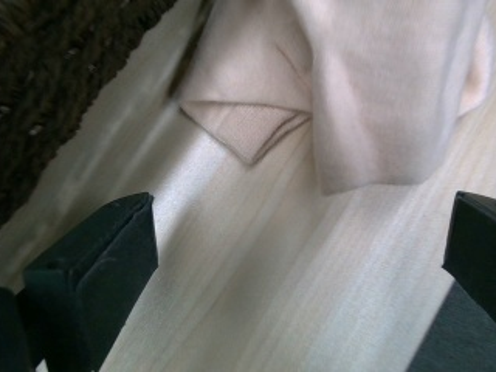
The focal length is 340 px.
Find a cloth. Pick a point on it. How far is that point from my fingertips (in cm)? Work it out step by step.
Where the fingertips would meet: at (297, 208), depth ≈ 11.4 cm
Cloth: at (369, 67), depth ≈ 9.2 cm
Ahead = object depth - fingertip depth = 9.2 - 11.4 = -2.2 cm
Right of the fingertips ≈ 1.8 cm
Down from the fingertips ≈ -4.0 cm
Distance = √(ahead² + right² + down²) = √((-2.2)² + 1.8² + (-4.0)²) = 4.9 cm
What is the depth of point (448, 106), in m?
0.102
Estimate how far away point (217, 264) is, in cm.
12.8
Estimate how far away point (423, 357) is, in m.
0.253
